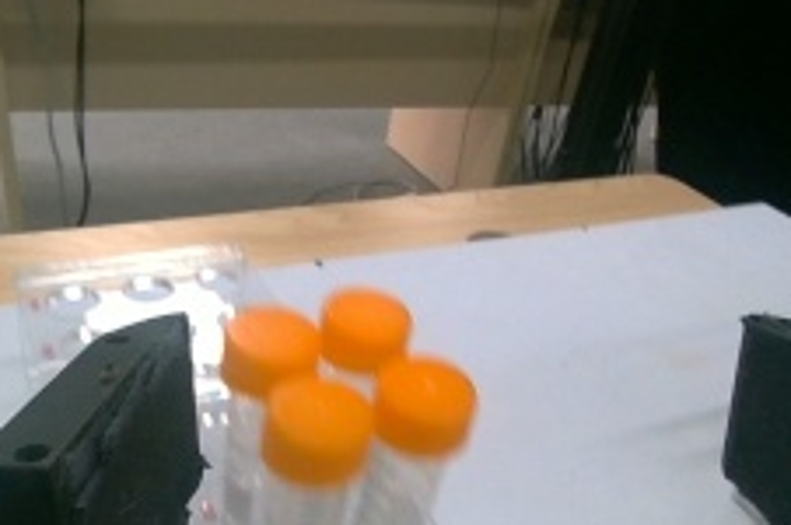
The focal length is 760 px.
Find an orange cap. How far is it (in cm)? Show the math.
Position in the image: (316, 432)
Endpoints: (316, 379), (316, 488)
Apparent size = 488 - 379 = 109 px
Actual size ≈ 2.0 cm
Distance = focal length × actual size / apparent size = 760 × 2.0 / 109 = 13.9 cm
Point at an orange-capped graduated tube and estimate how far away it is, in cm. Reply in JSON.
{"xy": [425, 390], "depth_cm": 15.1}
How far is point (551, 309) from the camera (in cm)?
42.1
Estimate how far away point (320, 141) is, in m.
2.361
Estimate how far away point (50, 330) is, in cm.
22.9
